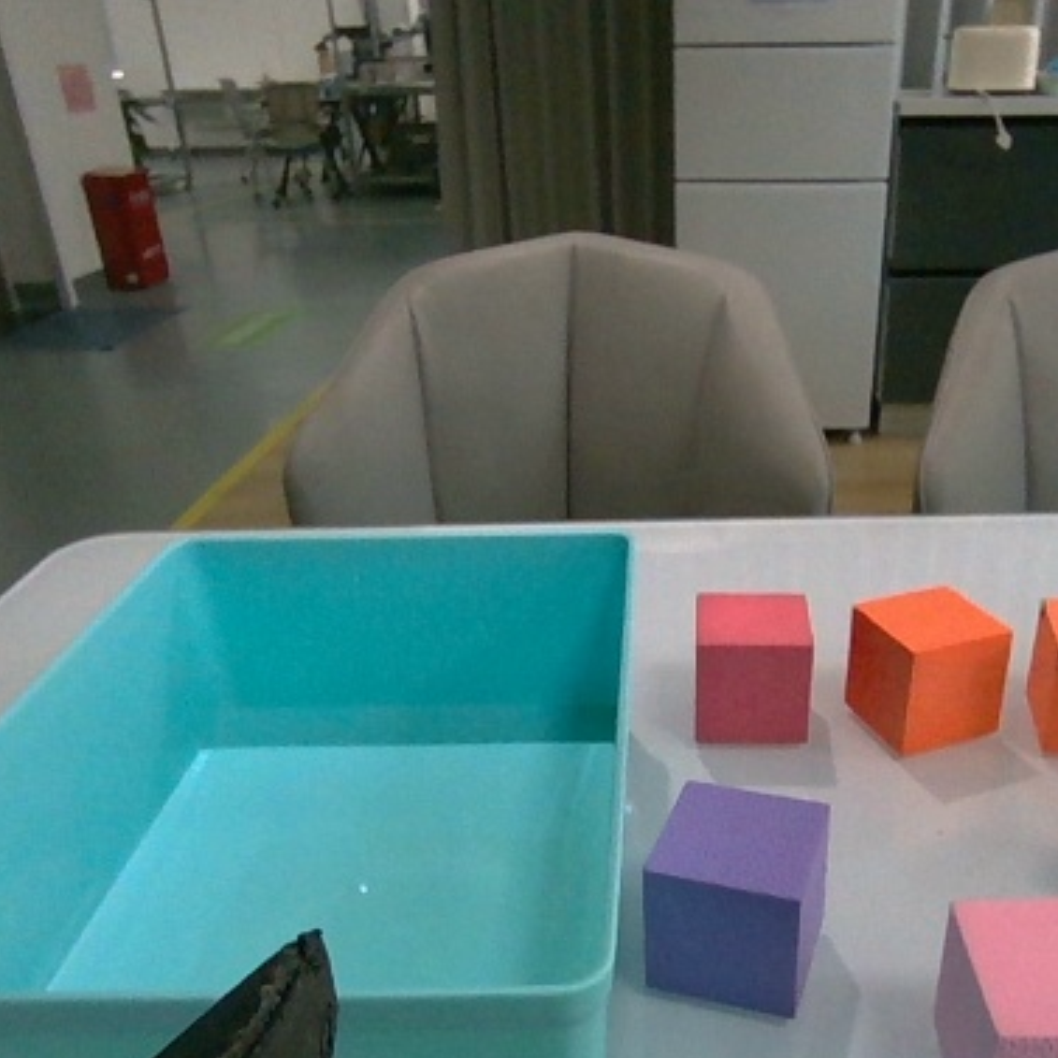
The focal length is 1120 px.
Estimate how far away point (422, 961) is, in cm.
45.1
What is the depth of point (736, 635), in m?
0.558
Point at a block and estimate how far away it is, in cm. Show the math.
Position in the image: (733, 868)
Endpoints: (716, 999), (750, 791)
Size in pixels = sqrt((750 - 716)^2 + (999 - 791)^2) = 211 px
Real size ≈ 8.0 cm
Distance from the camera = focal length * real size / size in pixels = 1120 * 8.0 / 211 = 42.5 cm
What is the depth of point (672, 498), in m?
1.015
